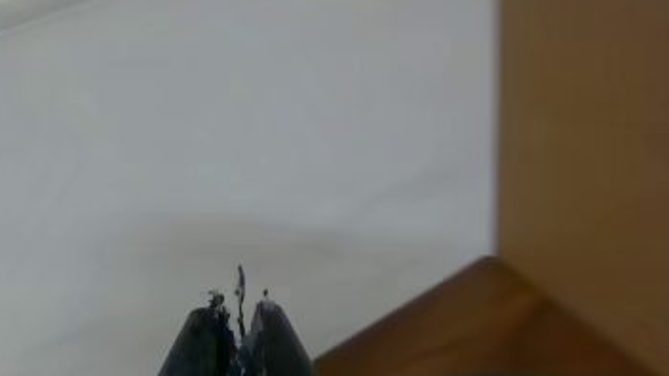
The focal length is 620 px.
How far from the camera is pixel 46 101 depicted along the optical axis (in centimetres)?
29.7

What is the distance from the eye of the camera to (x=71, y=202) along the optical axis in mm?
332

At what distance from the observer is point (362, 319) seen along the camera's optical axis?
0.549 m

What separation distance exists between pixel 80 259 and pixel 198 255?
0.081 m

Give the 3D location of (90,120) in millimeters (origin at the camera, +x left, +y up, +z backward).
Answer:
(132, 36, -317)

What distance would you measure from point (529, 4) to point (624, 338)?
0.886ft

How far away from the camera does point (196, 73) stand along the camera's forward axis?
34.4cm

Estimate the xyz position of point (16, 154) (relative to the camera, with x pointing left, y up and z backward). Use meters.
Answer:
(0.166, 0.017, -0.300)

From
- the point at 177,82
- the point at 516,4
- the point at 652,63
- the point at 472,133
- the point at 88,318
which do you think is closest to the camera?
the point at 177,82

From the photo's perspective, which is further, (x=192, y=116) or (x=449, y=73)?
(x=449, y=73)

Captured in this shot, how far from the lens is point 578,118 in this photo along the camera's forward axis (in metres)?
0.466

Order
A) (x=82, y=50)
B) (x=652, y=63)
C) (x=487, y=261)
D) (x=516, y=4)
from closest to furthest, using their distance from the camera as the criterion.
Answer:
1. (x=82, y=50)
2. (x=652, y=63)
3. (x=516, y=4)
4. (x=487, y=261)

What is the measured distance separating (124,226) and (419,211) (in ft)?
0.836

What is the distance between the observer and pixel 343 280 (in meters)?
0.509

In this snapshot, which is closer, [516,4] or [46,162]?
[46,162]

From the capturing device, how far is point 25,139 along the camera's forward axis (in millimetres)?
299

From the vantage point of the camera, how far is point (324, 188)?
44.9cm

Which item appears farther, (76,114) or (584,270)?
(584,270)

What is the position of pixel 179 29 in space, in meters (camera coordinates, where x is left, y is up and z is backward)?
(0.085, 0.087, -0.325)

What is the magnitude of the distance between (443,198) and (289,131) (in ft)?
0.599

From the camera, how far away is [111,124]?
32.5 centimetres

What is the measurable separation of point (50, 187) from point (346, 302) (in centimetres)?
27.9
